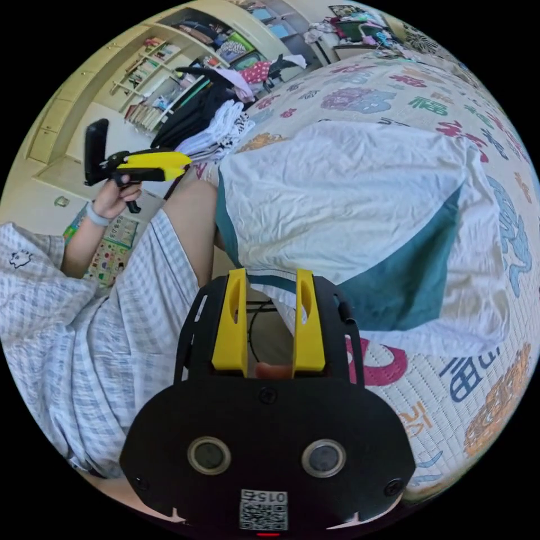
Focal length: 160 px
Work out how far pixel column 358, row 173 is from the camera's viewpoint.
15.9 cm
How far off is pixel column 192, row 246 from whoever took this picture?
27.9 cm
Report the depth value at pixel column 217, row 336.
7.0 cm
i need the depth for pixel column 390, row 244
13.2 cm
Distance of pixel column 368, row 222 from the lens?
14.8 cm
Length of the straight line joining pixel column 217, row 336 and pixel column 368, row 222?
17.4 cm
